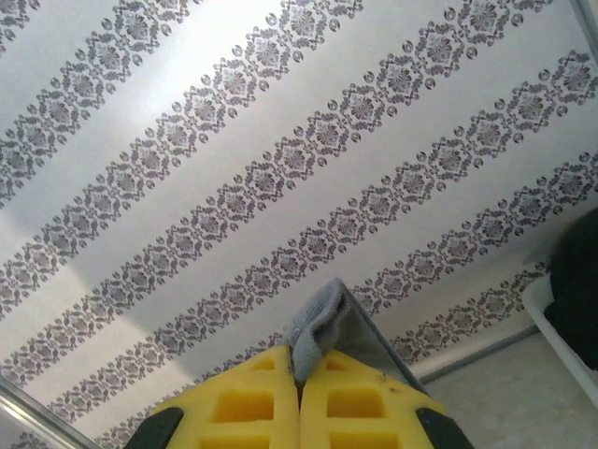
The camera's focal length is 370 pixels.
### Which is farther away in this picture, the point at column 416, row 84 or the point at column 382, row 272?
The point at column 382, row 272.

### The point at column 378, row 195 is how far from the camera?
55.4 centimeters.

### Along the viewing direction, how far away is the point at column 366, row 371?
7.6 centimeters.

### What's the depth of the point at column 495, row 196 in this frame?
53.9 centimeters.

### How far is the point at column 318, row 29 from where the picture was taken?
46.9 centimeters.

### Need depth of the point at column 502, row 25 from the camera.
44.9 centimeters.

